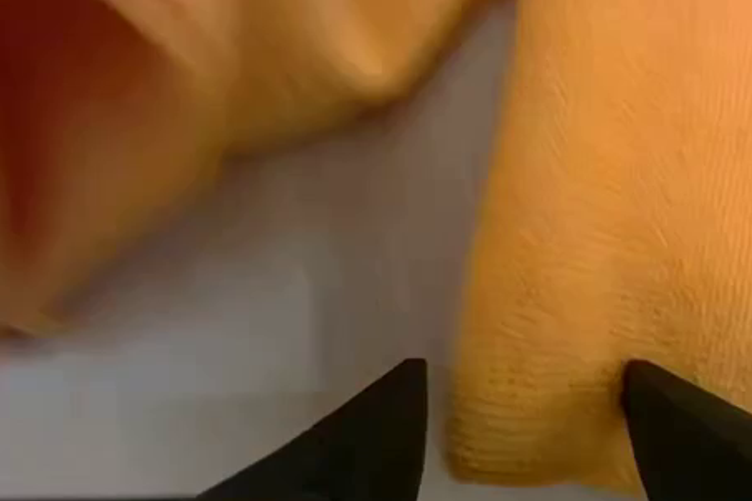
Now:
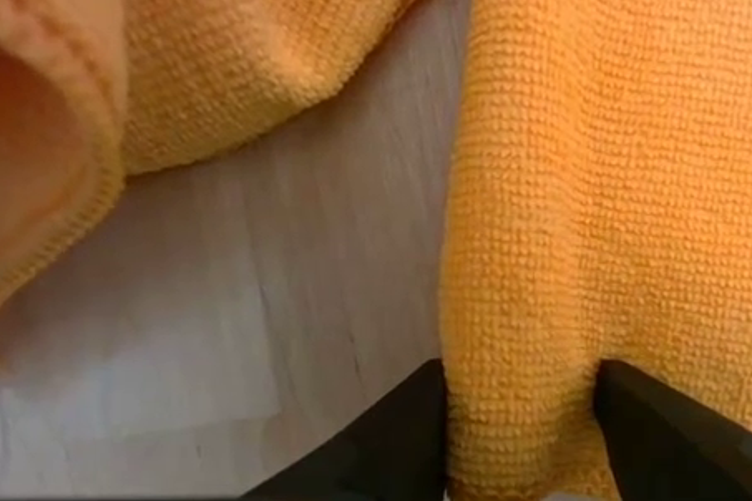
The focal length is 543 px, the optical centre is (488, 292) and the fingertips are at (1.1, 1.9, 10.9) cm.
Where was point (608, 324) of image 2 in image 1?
[638, 322]
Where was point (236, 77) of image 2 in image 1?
[311, 71]
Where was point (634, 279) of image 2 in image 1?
[668, 279]
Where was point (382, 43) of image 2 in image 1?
[445, 45]
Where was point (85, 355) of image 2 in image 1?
[153, 322]
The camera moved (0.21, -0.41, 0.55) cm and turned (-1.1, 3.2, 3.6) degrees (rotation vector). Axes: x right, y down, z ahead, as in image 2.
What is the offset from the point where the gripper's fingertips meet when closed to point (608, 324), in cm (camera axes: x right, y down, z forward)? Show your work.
In image 1: (638, 322)
Lens distortion: small
Corrected for the turn = (638, 322) rotated by (1.1, -3.2, -3.6) degrees = (607, 303)
Disparity in y = 303 - 324 = -21 px
Pixels from centre = 303 - 292 = 11 px
Depth = (focal length * move down - pixels from centre * move ahead) / disparity = (543 * (-0.41) - 11 * 0.55) / (-21) = (-222.63 - 6.05) / (-21) = -228.68 / (-21) = 10.9 cm
Right of the camera = (x - centre x) * depth / focal length = (608 - 488) * 10.9 / 543 = 2.4 cm
Down from the camera = (y - centre y) * depth / focal length = (324 - 292) * 10.9 / 543 = 0.6 cm
Offset = (right, down, depth) - fingertips = (2.4, 0.6, 10.9) - (1.1, 1.9, 10.9) = (1.3, -1.3, 0.0) cm
Is that point where the fingertips would close? maybe
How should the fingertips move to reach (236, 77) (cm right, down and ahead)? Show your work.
In image 1: (311, 71)
Lens distortion: small
Corrected for the turn = (311, 71) rotated by (1.1, -3.2, -3.6) degrees = (261, 67)
Disparity in x = 261 - 236 = 25 px
Pixels from centre = 261 - 488 = -227 px
Depth = (focal length * move right - pixels from centre * move ahead) / disparity = (543 * 0.21 - (-227) * 0.55) / 25 = (114.03 - (-124.85)) / 25 = 238.88 / 25 = 9.6 cm
Right of the camera = (x - centre x) * depth / focal length = (236 - 488) * 9.6 / 543 = -4.5 cm
Down from the camera = (y - centre y) * depth / focal length = (77 - 292) * 9.6 / 543 = -3.8 cm
Offset = (right, down, depth) - fingertips = (-4.5, -3.8, 9.6) - (1.1, 1.9, 10.9) = (-5.6, -5.7, -1.3) cm
Is that point where the fingertips would close? no
